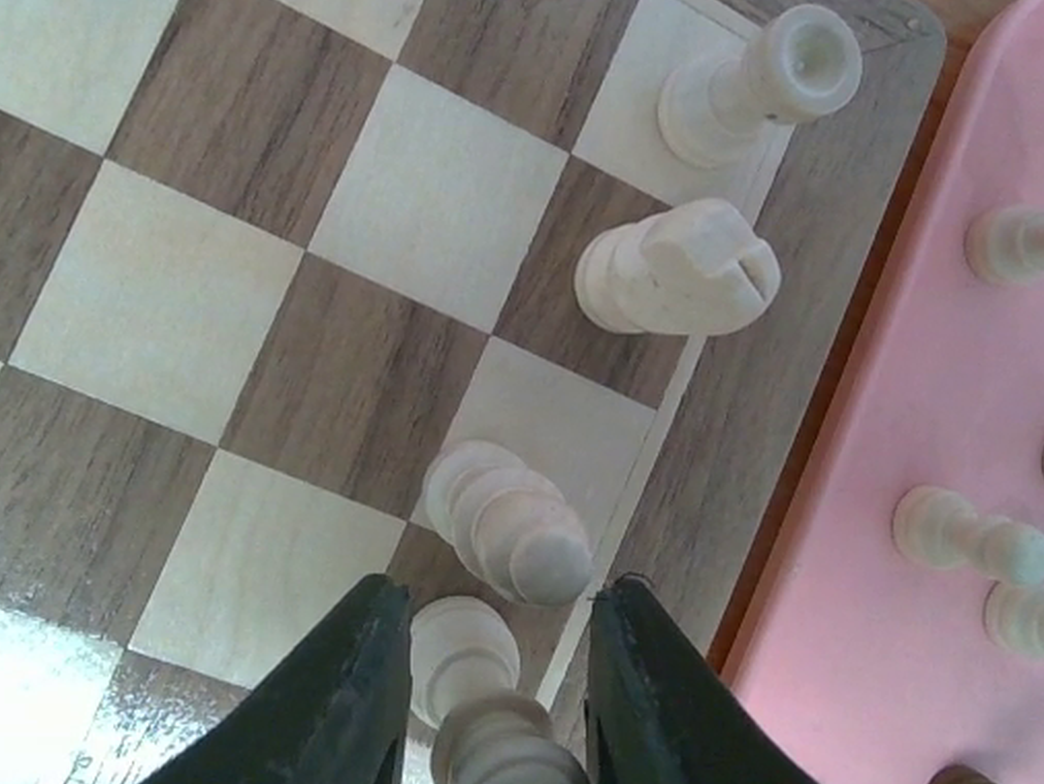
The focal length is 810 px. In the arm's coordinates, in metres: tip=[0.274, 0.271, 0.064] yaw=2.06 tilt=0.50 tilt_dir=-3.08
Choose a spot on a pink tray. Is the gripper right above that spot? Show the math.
Pink tray: pixel (863, 661)
Spot straight below the gripper: (469, 562)
Error right in the image ≈ 0.087 m
Error up in the image ≈ -0.030 m
Image right, in the arm's axes = (cos(yaw), sin(yaw)) = (cos(2.06), sin(2.06)) = (-0.470, 0.883)
Image up, in the arm's axes = (-sin(yaw), cos(yaw)) = (-0.883, -0.470)
Move = error right * image right + error up * image up = 0.087 * (-0.470, 0.883) + (-0.030) * (-0.883, -0.470) = (-0.014, 0.091) m
Goal = tip + move = (0.274, 0.271) + (-0.014, 0.091) = (0.260, 0.362) m
Distance to move = sqrt((-0.014)^2 + 0.091^2) = 0.092 m
Lined up (within 0.02 m)? 0.092 >= 0.02, so no
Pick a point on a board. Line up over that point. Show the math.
Board: pixel (240, 153)
Spot straight below the gripper: (469, 562)
Error right in the image ≈ -0.034 m
Error up in the image ≈ 0.060 m
Image right, in the arm's axes = (cos(yaw), sin(yaw)) = (cos(2.06), sin(2.06)) = (-0.470, 0.883)
Image up, in the arm's axes = (-sin(yaw), cos(yaw)) = (-0.883, -0.470)
Move = error right * image right + error up * image up = -0.034 * (-0.470, 0.883) + 0.060 * (-0.883, -0.470) = (-0.037, -0.058) m
Goal = tip + move = (0.274, 0.271) + (-0.037, -0.058) = (0.237, 0.213) m
Distance to move = sqrt((-0.037)^2 + (-0.058)^2) = 0.069 m
Lined up before the move (within 0.02 m)? 0.069 >= 0.02, so no
